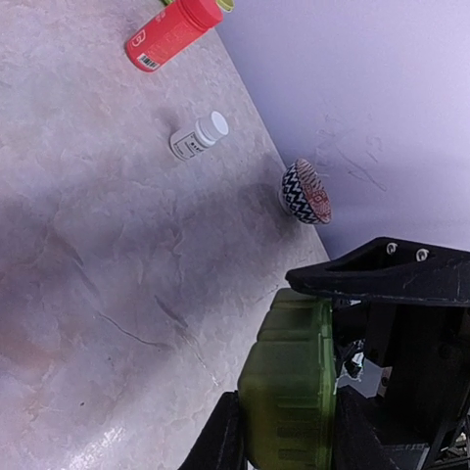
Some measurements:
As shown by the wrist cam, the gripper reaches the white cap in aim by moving up.
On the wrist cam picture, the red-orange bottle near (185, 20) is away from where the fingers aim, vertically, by 0.15 m up.
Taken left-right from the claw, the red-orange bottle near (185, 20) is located 0.10 m to the left.
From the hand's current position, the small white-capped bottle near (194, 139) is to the left.
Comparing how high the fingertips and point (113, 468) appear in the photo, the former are higher.
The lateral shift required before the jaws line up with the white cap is 0.07 m to the left.
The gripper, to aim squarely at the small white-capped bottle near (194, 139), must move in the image up.
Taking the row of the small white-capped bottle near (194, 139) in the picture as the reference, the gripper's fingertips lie below it.
